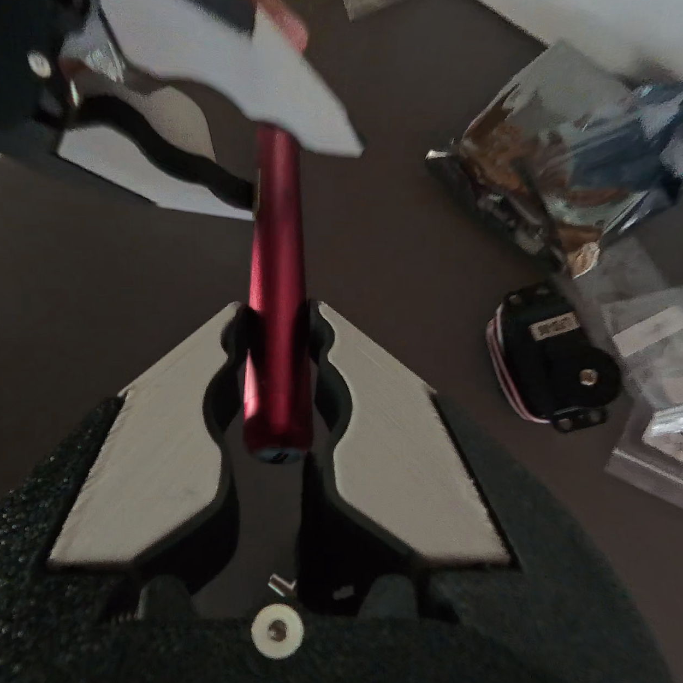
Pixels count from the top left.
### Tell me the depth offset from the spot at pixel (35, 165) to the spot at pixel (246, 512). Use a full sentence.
The depth of the spot at pixel (246, 512) minus the depth of the spot at pixel (35, 165) comes out to 4.2 cm.

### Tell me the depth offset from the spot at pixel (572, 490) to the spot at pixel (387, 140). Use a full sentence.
The depth of the spot at pixel (387, 140) minus the depth of the spot at pixel (572, 490) comes out to 3.0 cm.

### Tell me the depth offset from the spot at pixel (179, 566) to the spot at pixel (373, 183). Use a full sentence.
The depth of the spot at pixel (373, 183) minus the depth of the spot at pixel (179, 566) comes out to 16.0 cm.

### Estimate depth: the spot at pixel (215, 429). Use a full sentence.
The distance between the lens and the spot at pixel (215, 429) is 8.4 cm.

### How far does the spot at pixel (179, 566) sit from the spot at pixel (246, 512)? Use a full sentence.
The 3D distance between the spot at pixel (246, 512) and the spot at pixel (179, 566) comes to 14.3 cm.

